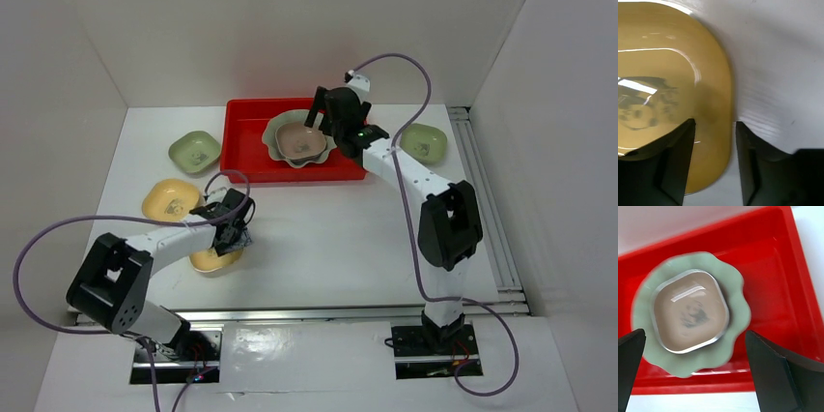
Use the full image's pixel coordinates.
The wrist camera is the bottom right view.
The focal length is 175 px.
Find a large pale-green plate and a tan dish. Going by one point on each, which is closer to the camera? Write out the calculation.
Large pale-green plate: pixel (737, 308), depth ≈ 29.2 cm
Tan dish: pixel (688, 314), depth ≈ 35.5 cm
Comparison: 29.2 < 35.5
Closer: large pale-green plate
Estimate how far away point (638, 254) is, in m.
0.370
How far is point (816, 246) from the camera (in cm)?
32.5
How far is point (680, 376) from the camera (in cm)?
28.9
